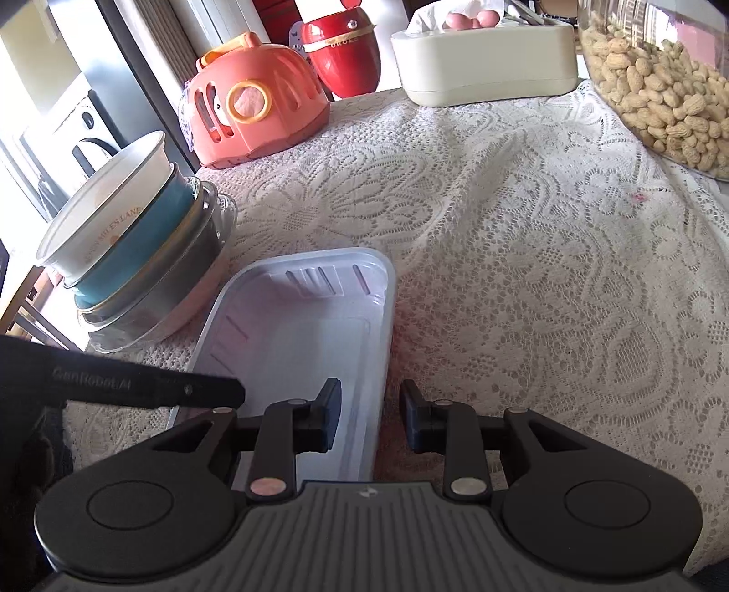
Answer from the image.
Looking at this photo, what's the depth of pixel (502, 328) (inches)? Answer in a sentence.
It's 6.9 inches away.

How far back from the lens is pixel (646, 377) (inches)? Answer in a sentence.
It's 5.2 inches away.

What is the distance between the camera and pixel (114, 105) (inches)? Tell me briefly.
41.5 inches from the camera.

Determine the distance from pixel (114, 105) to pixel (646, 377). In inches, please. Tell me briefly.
Roughly 75.4 inches.

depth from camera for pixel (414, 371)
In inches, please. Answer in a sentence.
The depth is 7.0 inches.

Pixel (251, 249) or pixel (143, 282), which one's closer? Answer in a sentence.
Pixel (143, 282) is closer to the camera.

